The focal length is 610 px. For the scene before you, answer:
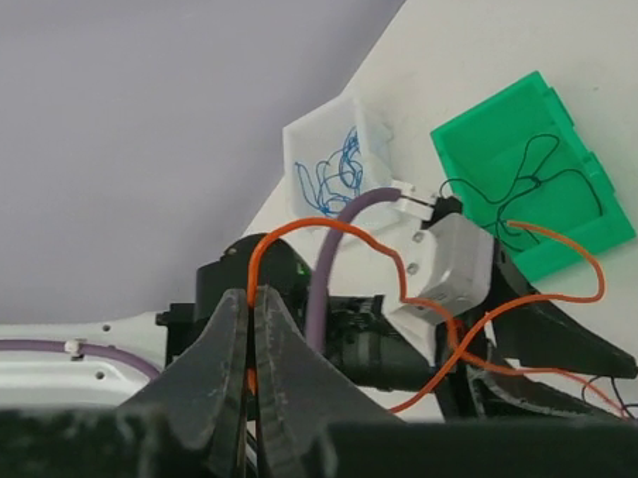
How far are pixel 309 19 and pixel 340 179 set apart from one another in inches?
10.90

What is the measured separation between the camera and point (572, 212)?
1.979 feet

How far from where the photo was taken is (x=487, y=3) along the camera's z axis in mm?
795

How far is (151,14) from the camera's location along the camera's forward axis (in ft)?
2.46

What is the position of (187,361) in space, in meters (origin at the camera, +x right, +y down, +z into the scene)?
(-0.021, 0.019, 0.093)

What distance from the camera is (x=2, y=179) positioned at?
0.73 meters

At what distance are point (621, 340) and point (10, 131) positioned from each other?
69.8 cm

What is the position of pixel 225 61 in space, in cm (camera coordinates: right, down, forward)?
(-13.9, -25.5, 84.4)

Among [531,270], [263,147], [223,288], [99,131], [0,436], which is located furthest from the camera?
[263,147]

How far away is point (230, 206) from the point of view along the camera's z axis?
37.67 inches

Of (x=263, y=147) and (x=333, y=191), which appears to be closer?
(x=333, y=191)

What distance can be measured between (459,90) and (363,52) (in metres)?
0.28

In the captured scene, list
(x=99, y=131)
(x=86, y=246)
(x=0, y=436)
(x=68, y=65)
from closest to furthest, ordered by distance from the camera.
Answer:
(x=0, y=436)
(x=68, y=65)
(x=99, y=131)
(x=86, y=246)

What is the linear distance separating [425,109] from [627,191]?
10.61 inches

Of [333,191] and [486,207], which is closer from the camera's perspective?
[486,207]

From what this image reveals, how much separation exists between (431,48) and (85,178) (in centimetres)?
50.1

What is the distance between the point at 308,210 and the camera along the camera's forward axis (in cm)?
79.3

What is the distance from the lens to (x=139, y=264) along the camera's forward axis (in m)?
0.92

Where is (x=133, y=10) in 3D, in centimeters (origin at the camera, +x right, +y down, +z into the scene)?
(-23.9, -29.1, 73.4)

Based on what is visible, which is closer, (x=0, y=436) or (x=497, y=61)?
(x=0, y=436)

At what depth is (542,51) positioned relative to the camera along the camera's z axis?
71.1cm

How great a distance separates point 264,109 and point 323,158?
155 mm

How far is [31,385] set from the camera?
13.82 inches
